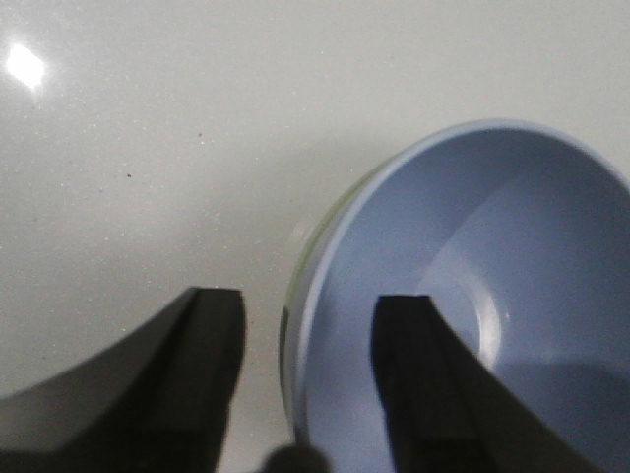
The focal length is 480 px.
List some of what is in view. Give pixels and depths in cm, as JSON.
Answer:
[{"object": "blue bowl", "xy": [513, 227], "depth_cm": 17.9}]

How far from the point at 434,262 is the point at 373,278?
27mm

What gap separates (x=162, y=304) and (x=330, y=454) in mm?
88

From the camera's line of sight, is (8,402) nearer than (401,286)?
Yes

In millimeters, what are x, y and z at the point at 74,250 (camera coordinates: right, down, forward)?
(-95, 14, 192)

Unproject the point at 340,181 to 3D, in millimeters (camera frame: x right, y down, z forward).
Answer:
(10, -14, 204)

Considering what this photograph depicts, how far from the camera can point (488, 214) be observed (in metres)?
0.178

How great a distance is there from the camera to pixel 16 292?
190 mm

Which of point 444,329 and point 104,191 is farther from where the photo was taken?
point 104,191

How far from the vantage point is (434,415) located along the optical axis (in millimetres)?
77

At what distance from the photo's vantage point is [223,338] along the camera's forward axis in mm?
93

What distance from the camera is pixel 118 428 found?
0.070 metres

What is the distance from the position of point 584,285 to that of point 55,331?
200 mm

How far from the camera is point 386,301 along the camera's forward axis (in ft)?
0.365

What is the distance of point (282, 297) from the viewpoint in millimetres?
200

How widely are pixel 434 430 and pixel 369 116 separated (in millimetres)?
152

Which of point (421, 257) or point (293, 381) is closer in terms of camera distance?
point (293, 381)

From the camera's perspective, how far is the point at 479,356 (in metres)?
0.189
